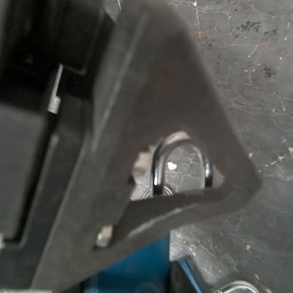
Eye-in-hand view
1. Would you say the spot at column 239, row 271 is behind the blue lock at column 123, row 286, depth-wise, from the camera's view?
Yes
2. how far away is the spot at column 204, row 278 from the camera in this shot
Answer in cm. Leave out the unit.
17.5
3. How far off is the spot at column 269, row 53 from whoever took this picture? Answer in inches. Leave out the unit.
7.9
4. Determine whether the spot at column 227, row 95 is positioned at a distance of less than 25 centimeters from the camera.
Yes
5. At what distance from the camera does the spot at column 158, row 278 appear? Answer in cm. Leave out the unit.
8.0
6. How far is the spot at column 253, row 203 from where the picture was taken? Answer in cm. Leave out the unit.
18.1
